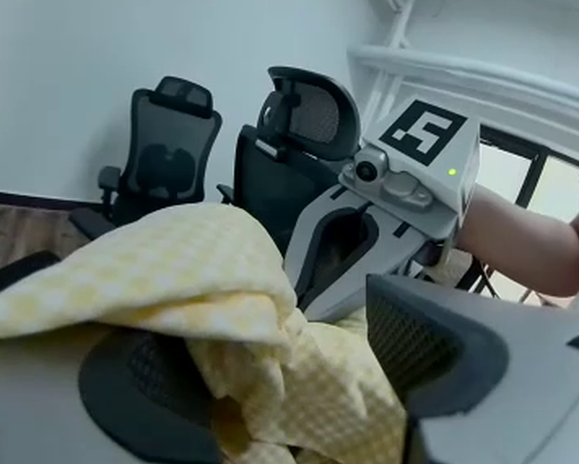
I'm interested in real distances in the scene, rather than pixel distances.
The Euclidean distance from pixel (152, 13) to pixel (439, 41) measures 2.60 m.
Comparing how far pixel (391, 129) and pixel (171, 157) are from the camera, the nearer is pixel (391, 129).
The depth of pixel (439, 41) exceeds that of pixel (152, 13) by 0.74 m.
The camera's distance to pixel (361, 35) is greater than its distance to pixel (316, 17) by 0.41 m.
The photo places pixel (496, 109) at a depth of 1.67 m.
